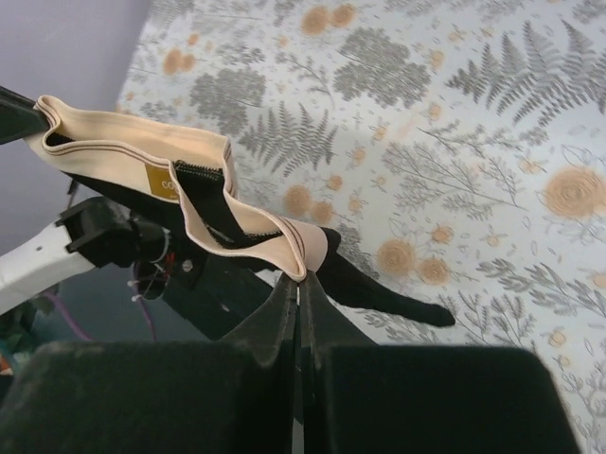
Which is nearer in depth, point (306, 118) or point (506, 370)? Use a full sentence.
Of point (306, 118) and point (506, 370), nearest the camera position is point (506, 370).
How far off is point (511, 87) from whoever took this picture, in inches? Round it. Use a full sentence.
Measured from the camera, point (511, 87) is 14 inches away.
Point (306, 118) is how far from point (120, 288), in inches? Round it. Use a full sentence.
The estimated distance from point (306, 118) to point (120, 288) is 18 inches.
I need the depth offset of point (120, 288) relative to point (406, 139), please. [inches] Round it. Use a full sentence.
The camera's distance to point (120, 288) is greater than its distance to point (406, 139) by 10 inches.
